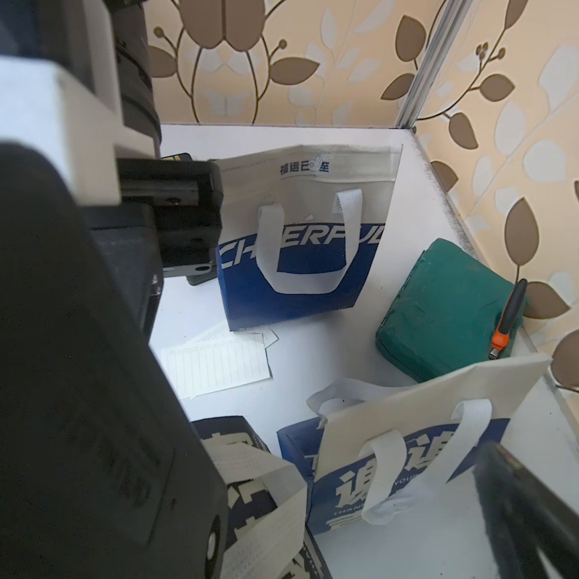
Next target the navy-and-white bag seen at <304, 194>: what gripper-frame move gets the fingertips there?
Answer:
0.009 meters left, 0.016 meters up and 0.269 meters forward
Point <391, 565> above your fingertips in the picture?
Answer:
no
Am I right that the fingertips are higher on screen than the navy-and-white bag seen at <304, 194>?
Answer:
no
